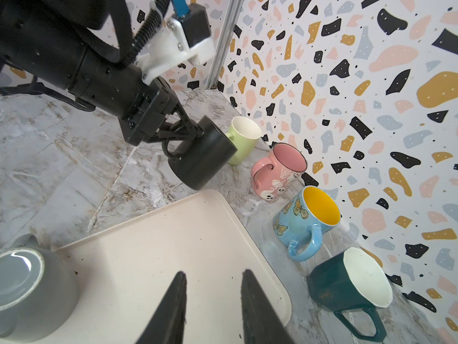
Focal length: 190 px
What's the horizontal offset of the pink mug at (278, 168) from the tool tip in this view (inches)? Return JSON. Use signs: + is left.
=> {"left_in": -5.7}
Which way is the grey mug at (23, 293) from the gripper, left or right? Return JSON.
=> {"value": "left"}
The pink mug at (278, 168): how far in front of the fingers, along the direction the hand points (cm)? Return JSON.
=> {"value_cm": 31.1}
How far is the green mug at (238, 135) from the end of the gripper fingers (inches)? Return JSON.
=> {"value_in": 15.4}
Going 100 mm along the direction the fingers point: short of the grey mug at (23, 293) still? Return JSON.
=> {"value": false}
